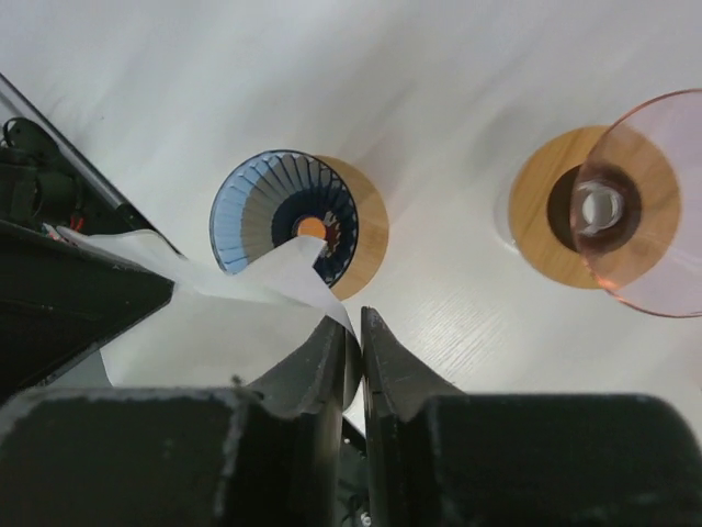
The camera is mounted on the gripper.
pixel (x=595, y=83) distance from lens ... 43.6 cm
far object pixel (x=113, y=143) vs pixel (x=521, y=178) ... pixel (x=113, y=143)
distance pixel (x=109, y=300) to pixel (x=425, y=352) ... 36.5 cm
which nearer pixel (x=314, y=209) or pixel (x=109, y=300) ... pixel (x=109, y=300)
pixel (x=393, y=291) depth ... 48.0 cm
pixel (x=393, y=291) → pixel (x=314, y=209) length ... 17.9 cm
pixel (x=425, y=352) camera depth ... 48.2 cm
